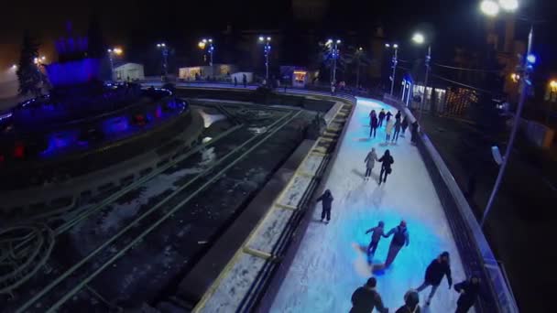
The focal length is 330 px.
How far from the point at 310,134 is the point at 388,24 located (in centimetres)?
4660

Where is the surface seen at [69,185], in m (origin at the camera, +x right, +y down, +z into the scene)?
(-9.36, 1.29, 14.65)

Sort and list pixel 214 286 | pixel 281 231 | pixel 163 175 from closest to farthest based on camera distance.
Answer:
1. pixel 214 286
2. pixel 281 231
3. pixel 163 175

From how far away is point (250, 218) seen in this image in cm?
1140

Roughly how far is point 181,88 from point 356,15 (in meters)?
37.9

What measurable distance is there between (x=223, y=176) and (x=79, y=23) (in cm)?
5002

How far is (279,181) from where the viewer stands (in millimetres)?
14312

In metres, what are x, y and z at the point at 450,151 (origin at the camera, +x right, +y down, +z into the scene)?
(13.48, -0.40, 25.70)

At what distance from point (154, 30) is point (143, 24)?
240 centimetres

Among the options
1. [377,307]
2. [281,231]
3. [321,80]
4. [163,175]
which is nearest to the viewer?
[377,307]

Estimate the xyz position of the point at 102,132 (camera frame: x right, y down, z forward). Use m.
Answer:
(-9.56, -1.32, 17.75)

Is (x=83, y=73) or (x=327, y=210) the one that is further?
(x=83, y=73)

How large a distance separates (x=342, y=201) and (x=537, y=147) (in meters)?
21.2

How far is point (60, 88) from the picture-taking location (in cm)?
2153

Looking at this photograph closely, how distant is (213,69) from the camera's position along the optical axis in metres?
55.6

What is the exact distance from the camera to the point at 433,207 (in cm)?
1280

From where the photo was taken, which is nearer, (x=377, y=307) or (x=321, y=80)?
(x=377, y=307)

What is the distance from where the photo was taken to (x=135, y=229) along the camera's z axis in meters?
12.6

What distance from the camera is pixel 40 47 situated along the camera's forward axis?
46.3 meters

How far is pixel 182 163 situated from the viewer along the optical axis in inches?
770

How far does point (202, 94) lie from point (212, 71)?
51.4 feet

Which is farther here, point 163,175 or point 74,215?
point 163,175

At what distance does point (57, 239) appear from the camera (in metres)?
12.0
